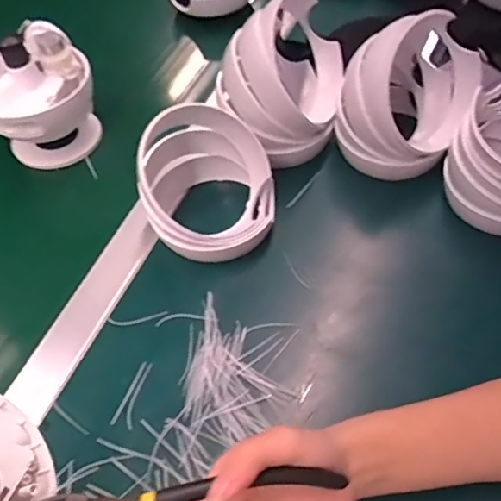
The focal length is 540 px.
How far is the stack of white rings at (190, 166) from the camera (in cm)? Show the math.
Edges: (205, 103), (205, 262)
Real size ≈ 13.9 cm
Apparent size = 262 - 103 = 159 px
Distance from the camera = focal length · real size / apparent size = 540 · 13.9 / 159 = 47.2 cm
